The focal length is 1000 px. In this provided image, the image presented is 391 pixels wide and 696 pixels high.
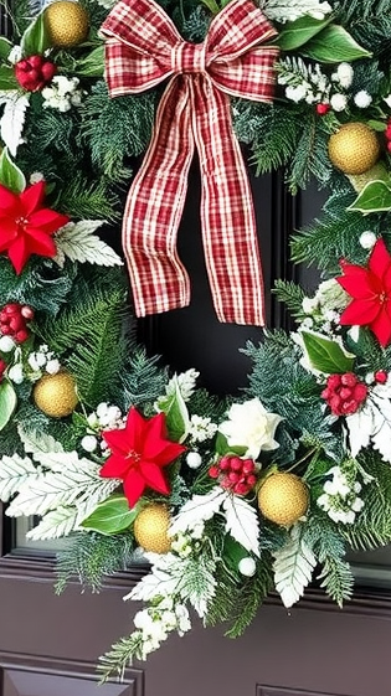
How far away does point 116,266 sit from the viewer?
1038 millimetres

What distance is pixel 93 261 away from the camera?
974mm

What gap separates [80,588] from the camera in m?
1.14

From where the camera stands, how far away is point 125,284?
106 cm

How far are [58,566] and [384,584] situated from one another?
34 centimetres

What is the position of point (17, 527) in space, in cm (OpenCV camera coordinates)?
(-20, 21, 118)

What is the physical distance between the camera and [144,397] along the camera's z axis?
0.99 m

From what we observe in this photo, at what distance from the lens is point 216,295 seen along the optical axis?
0.98 m

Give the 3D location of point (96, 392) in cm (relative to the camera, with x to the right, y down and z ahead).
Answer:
(-10, 4, 97)

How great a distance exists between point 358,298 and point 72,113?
0.34 meters

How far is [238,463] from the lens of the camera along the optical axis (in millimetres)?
891

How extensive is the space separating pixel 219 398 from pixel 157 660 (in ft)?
0.98

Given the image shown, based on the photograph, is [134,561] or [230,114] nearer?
[230,114]

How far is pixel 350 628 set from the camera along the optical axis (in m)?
1.07

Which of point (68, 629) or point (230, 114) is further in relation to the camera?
point (68, 629)

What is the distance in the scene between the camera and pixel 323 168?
91cm

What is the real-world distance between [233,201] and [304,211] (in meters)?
0.14

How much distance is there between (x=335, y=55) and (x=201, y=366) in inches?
14.6

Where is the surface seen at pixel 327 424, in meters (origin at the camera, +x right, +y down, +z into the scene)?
(0.12, 0.07, 0.92)

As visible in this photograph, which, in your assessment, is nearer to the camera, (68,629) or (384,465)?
(384,465)

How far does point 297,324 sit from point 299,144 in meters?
0.21
